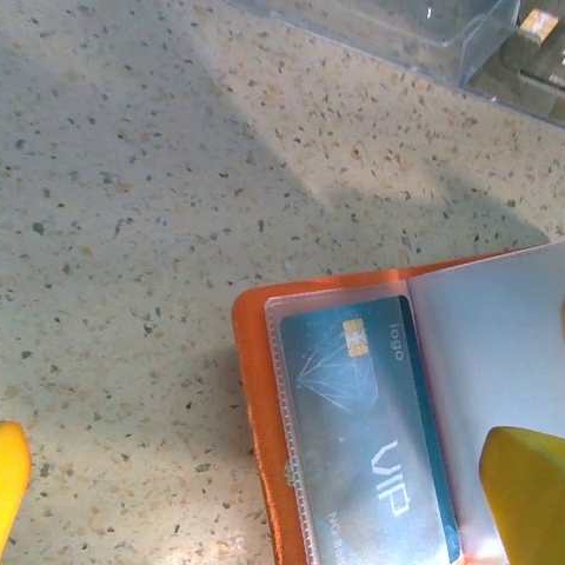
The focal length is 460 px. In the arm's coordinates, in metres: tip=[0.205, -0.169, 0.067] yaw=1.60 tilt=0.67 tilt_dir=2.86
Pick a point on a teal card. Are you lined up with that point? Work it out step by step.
Teal card: at (365, 441)
Going straight down, the gripper lands at: (212, 415)
Offset right in the picture ≈ 0.040 m
Offset up in the picture ≈ -0.005 m
Picture right, in the arm's axes = (cos(yaw), sin(yaw)) = (cos(1.60), sin(1.60)) = (-0.029, 1.000)
Picture up, in the arm's axes = (-sin(yaw), cos(yaw)) = (-1.000, -0.029)
Move = offset right × picture right + offset up × picture up = 0.040 × (-0.029, 1.000) + (-0.005) × (-1.000, -0.029) = (0.004, 0.040) m
New position = tip + move = (0.205, -0.169) + (0.004, 0.040) = (0.209, -0.129) m
Distance to move = √(0.004² + 0.040²) = 0.040 m
Lined up (within 0.02 m)? 0.040 ≥ 0.02, so no
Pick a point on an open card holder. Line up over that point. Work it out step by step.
Open card holder: at (253, 354)
Going straight down, the gripper lands at: (212, 415)
Offset right in the picture ≈ 0.007 m
Offset up in the picture ≈ 0.019 m
Picture right, in the arm's axes = (cos(yaw), sin(yaw)) = (cos(1.60), sin(1.60)) = (-0.029, 1.000)
Picture up, in the arm's axes = (-sin(yaw), cos(yaw)) = (-1.000, -0.029)
Move = offset right × picture right + offset up × picture up = 0.007 × (-0.029, 1.000) + 0.019 × (-1.000, -0.029) = (-0.019, 0.006) m
New position = tip + move = (0.205, -0.169) + (-0.019, 0.006) = (0.186, -0.163) m
Distance to move = √((-0.019)² + 0.006²) = 0.01992 m
Lined up already (within 0.02 m)? 0.01992 < 0.02, so yes
